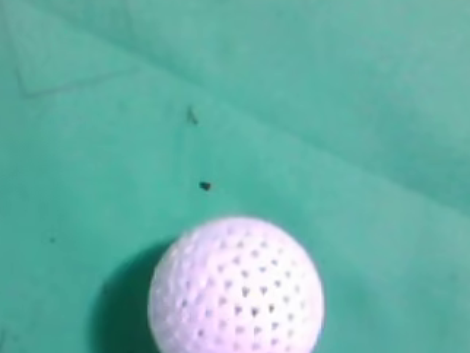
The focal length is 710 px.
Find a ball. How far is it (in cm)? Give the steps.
Position in the image: (237, 304)
Edge pixels: (149, 306), (323, 306)
Apparent span = 323 - 149 = 174 px
Physical span ≈ 3.9 cm
Depth = focal length · physical span / apparent span = 710 · 3.9 / 174 = 15.9 cm
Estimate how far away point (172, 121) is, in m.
0.183
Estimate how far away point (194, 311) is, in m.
0.151
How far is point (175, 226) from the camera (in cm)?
18.3
